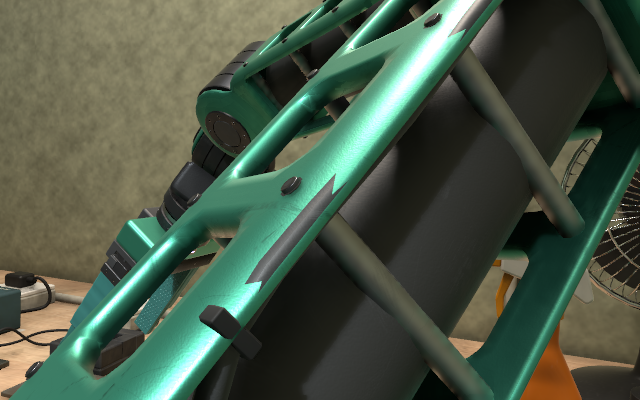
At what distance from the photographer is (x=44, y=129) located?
49.62 inches

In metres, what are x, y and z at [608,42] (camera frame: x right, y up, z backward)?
(0.097, 0.053, -0.192)

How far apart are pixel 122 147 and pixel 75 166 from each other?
0.129 metres

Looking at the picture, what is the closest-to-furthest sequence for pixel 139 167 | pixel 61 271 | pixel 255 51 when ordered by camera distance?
pixel 255 51, pixel 139 167, pixel 61 271

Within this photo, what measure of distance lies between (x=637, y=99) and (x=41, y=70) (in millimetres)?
1301

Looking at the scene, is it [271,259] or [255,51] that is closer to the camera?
[271,259]

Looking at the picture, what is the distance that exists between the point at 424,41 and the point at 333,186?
5.1 centimetres

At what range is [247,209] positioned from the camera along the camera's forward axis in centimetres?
13.4

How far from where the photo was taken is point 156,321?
71.5 centimetres

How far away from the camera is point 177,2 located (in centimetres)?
113.5

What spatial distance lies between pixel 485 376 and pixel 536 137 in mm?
71

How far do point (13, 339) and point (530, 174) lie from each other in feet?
2.971

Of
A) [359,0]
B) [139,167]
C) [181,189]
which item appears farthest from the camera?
[139,167]

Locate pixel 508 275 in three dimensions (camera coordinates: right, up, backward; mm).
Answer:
(182, -73, -552)

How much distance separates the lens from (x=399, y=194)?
147mm

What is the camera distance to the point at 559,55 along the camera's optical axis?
178mm

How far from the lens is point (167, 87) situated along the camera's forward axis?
1.154 meters

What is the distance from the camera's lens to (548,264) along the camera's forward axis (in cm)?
17.4

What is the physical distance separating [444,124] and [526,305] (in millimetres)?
59

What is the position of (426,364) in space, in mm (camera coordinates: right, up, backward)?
(27, -42, -147)

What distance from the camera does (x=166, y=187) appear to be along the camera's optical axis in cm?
116.9

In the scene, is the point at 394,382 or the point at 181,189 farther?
the point at 181,189

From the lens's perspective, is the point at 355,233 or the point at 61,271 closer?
the point at 355,233
